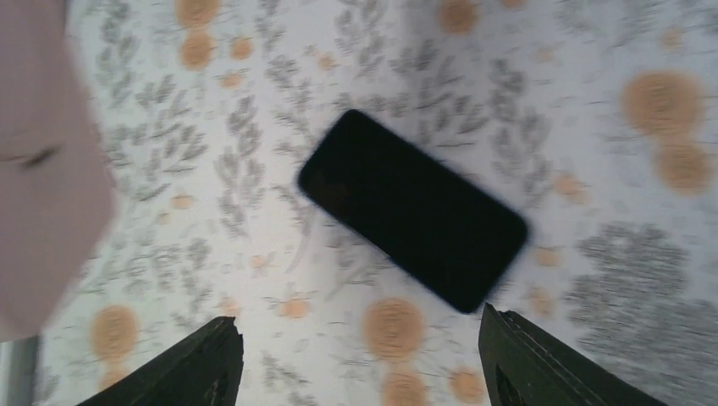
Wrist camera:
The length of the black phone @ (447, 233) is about 14.5 centimetres.
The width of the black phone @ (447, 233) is 6.7 centimetres.
